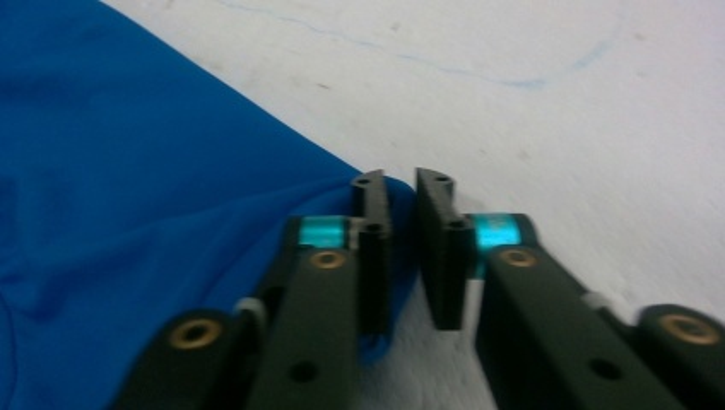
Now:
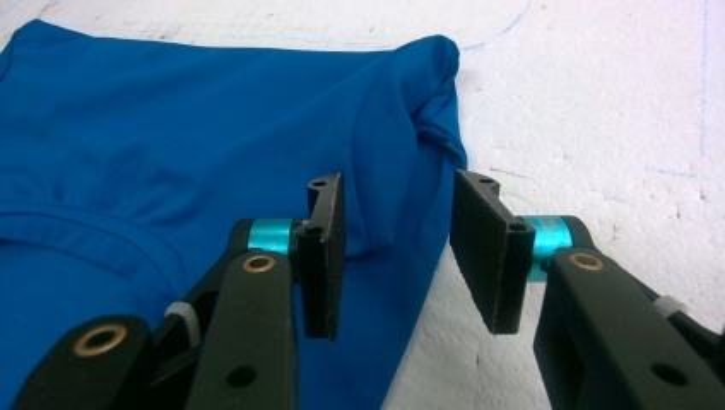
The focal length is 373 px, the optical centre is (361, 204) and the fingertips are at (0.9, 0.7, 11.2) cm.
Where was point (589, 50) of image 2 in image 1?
[694, 122]
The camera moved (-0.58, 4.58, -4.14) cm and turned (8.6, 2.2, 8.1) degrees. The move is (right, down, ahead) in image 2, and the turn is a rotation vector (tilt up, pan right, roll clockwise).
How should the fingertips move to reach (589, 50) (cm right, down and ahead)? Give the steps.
Same point in image 1: (694, 122)
Lens distortion: small
Without the rotation = (694, 122) rotated by (-8.6, -2.2, -8.1) degrees = (650, 139)
Parallax in y = 139 - 50 = 89 px
Pixels from centre = 139 - 204 = -65 px
Depth = (focal length * move down - pixels from centre * move ahead) / parallax = (373 * 4.58 - (-65) * (-4.14)) / 89 = (1708.34 - 269.1) / 89 = 1439.24 / 89 = 16.2 cm
Right of the camera = (x - centre x) * depth / focal length = (589 - 361) * 16.2 / 373 = 9.9 cm
Down from the camera = (y - centre y) * depth / focal length = (50 - 204) * 16.2 / 373 = -6.7 cm
Offset = (right, down, depth) - fingertips = (9.9, -6.7, 16.2) - (0.9, 0.7, 11.2) = (9.0, -7.4, 5.0) cm
Between the fingers? no
